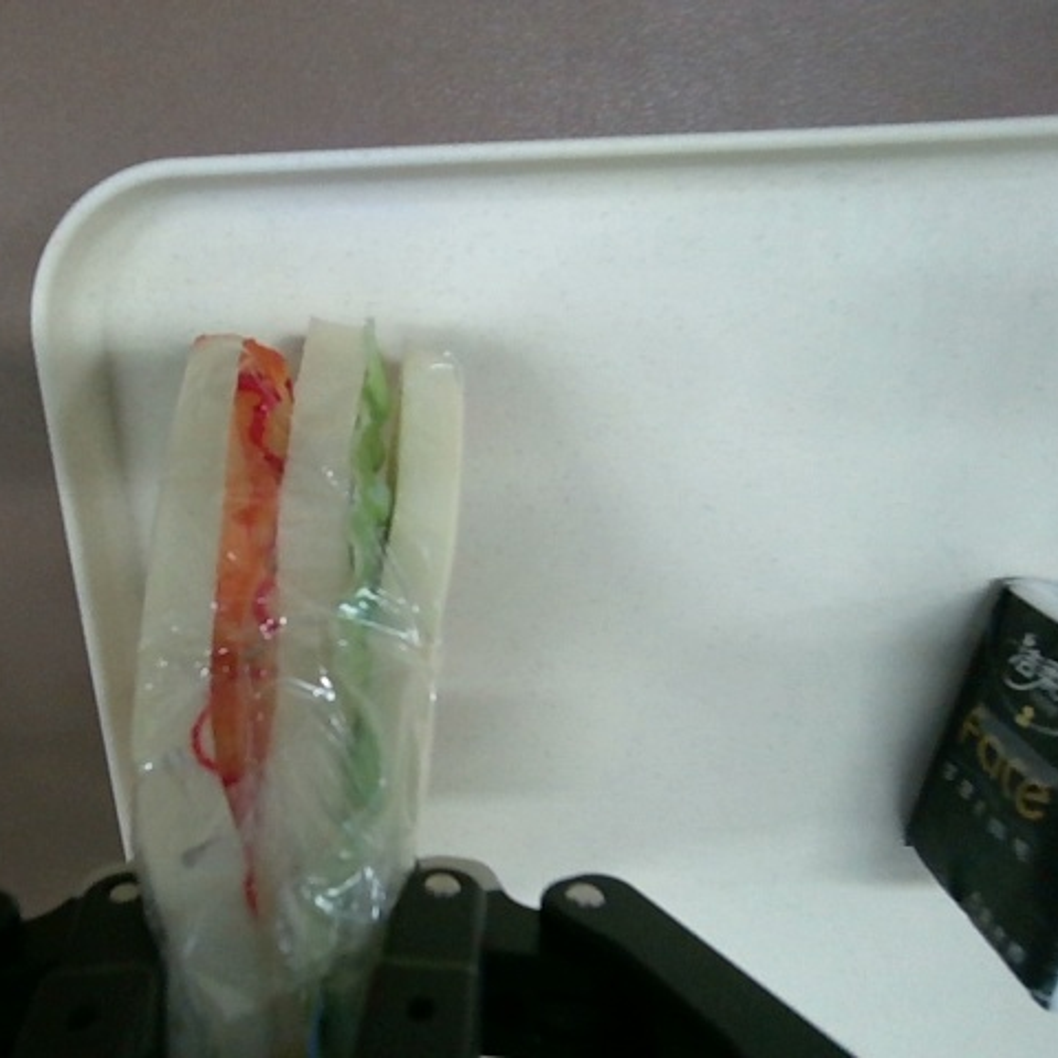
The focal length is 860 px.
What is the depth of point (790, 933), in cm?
22.9
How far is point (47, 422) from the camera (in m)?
0.183
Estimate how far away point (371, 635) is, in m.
0.122
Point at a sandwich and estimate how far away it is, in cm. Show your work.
Position in the image: (289, 662)
Opposite edges: (137, 674), (433, 708)
Size in the image = sqrt((433 - 137)^2 + (708 - 674)^2) = 298 px
True size: about 4.2 cm
Distance from the camera = focal length * true size / size in the image = 860 * 4.2 / 298 = 12.1 cm
